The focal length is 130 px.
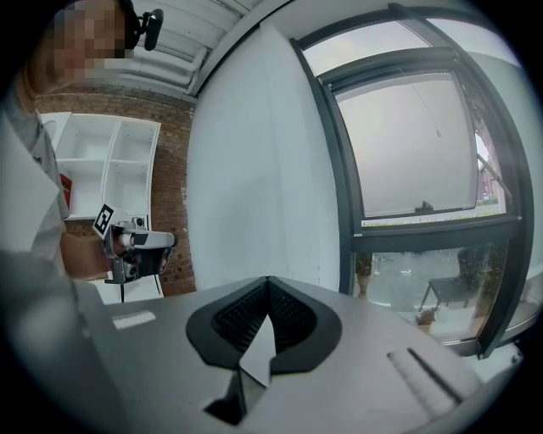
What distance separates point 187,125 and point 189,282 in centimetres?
155.8

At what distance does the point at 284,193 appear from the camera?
0.33 meters

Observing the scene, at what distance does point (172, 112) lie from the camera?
900 millimetres

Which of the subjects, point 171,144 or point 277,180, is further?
point 171,144

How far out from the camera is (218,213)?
626 millimetres

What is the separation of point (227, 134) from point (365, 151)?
693 millimetres

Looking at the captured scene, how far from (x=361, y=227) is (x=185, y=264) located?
51.30 inches

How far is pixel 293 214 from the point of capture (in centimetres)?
31.7

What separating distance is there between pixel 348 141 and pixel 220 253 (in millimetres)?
803

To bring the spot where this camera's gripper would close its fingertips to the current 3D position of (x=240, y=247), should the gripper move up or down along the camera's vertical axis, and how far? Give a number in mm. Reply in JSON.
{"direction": "down", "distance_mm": 79}

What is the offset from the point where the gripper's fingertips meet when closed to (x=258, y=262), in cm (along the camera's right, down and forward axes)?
(-3.6, 11.7, 33.5)

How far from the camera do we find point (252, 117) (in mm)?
445

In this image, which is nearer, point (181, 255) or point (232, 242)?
point (232, 242)

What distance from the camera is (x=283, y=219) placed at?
33.7 cm

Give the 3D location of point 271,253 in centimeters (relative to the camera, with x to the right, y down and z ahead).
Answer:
(0.5, 12.4, 39.8)

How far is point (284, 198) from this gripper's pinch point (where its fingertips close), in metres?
0.25

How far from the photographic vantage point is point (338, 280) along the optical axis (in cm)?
45.5

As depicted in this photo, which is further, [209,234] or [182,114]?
[182,114]

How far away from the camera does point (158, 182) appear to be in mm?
861

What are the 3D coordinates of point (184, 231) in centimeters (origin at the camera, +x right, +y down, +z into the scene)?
(-76.6, 15.1, 101.6)

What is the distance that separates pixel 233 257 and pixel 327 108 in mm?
796

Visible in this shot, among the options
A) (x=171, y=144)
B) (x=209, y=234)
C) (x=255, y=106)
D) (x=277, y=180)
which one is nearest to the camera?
(x=277, y=180)

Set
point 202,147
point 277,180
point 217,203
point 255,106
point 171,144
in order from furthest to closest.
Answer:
point 171,144 > point 202,147 > point 217,203 > point 255,106 > point 277,180

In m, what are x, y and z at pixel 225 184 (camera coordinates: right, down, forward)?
(-0.212, -0.144, 0.574)

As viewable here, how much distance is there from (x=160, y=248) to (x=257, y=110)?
555 mm

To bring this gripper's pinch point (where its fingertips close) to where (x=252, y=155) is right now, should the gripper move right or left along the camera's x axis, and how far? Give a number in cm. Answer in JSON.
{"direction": "left", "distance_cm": 6.0}

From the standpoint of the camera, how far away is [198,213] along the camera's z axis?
825 mm
